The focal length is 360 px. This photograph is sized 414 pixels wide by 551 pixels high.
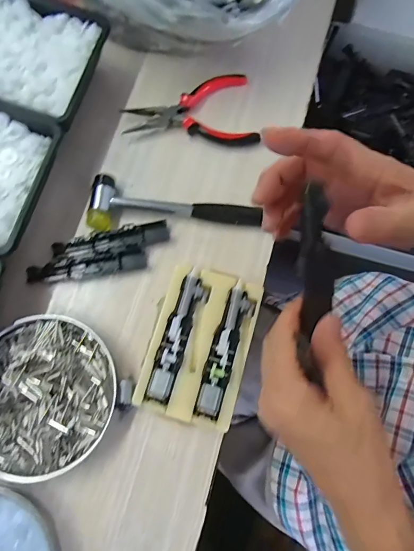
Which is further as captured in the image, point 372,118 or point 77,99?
point 372,118

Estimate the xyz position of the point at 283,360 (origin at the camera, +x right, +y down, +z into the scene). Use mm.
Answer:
(48, 53, 226)

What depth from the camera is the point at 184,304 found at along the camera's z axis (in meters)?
0.339

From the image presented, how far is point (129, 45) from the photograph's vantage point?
0.450m

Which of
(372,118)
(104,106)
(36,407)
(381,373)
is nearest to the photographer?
(36,407)

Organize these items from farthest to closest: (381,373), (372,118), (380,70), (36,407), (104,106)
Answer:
(380,70)
(372,118)
(104,106)
(381,373)
(36,407)

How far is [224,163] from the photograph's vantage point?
412 mm

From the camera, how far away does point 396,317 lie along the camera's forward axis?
15.66 inches

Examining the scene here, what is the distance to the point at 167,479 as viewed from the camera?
0.318 meters

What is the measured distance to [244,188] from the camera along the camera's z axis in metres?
0.391

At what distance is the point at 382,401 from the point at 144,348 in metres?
0.241

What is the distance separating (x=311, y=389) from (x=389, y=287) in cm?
25.3

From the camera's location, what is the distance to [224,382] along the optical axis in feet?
1.062

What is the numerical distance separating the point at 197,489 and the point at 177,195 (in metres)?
0.294

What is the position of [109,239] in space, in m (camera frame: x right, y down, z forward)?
(-0.103, -0.038, 0.377)

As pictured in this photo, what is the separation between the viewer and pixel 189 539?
1.001ft

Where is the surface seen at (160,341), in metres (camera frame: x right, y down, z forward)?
(-0.044, 0.062, 0.335)

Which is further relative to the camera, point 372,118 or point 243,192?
point 372,118

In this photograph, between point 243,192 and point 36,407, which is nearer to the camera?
point 36,407

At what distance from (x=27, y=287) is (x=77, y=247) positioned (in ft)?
0.204

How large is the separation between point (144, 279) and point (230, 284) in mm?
91

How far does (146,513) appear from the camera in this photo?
1.009 ft

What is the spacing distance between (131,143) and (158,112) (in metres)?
0.052
